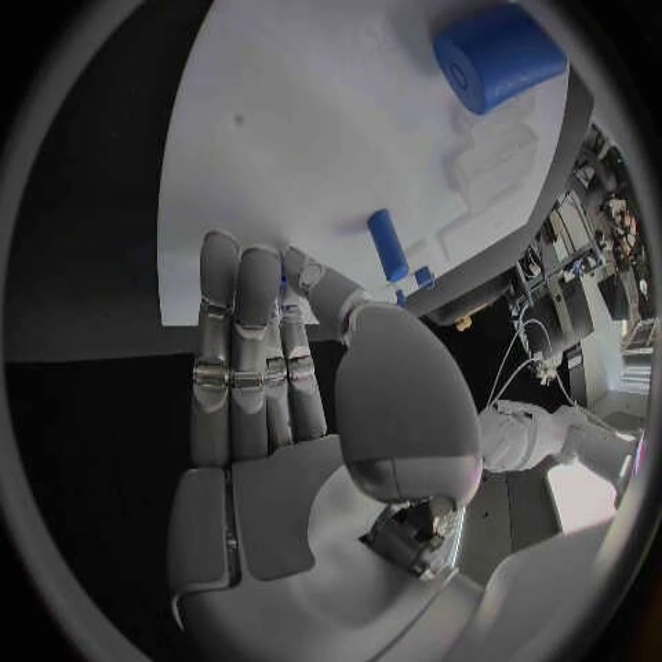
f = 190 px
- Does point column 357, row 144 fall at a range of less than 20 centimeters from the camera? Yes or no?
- Yes
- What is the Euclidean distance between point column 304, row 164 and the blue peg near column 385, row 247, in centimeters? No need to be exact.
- Somewhere around 6 centimeters.
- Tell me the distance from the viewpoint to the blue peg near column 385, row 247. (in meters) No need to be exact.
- Around 0.11 meters.
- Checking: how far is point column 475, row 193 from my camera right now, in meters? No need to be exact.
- About 0.12 meters from the camera.
